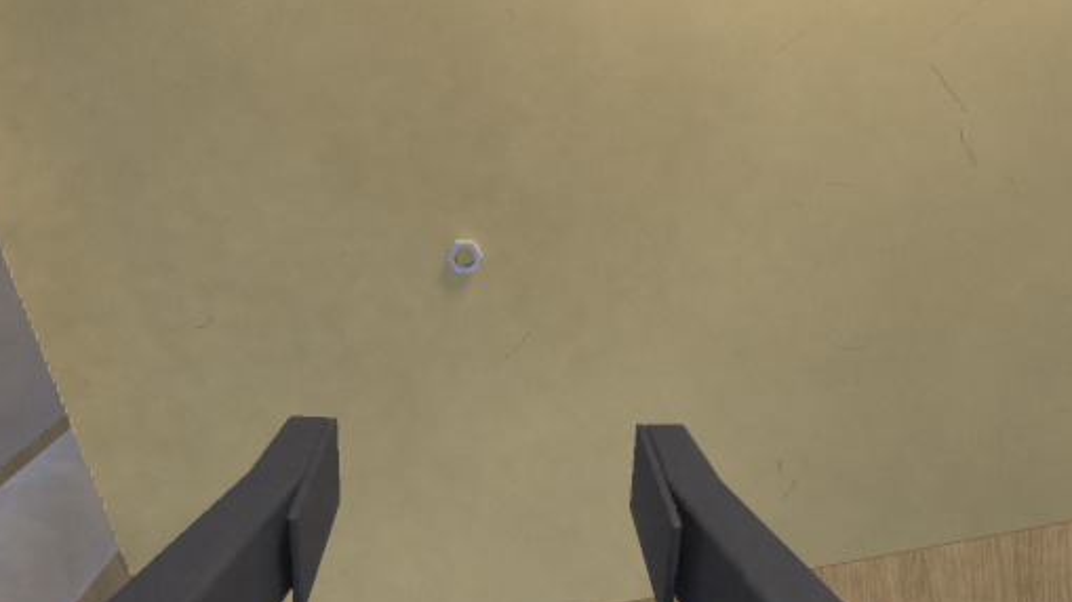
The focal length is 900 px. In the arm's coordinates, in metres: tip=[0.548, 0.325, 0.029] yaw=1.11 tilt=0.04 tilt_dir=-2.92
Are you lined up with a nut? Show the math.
Nut: at (460, 266)
Spot straight below the gripper: (498, 297)
Error right in the image: about -0.012 m
Error up in the image: about 0.012 m
Image right, in the arm's axes = (cos(yaw), sin(yaw)) = (cos(1.11), sin(1.11)) = (0.445, 0.896)
Image up, in the arm's axes = (-sin(yaw), cos(yaw)) = (-0.896, 0.445)
Move = error right * image right + error up * image up = -0.012 * (0.445, 0.896) + 0.012 * (-0.896, 0.445) = (-0.016, -0.005) m
Target = tip + move = (0.548, 0.325) + (-0.016, -0.005) = (0.532, 0.320) m
Length of the move = sqrt((-0.016)^2 + (-0.005)^2) = 0.017 m
Lined up (within 0.02 m)? 0.017 < 0.02, so yes
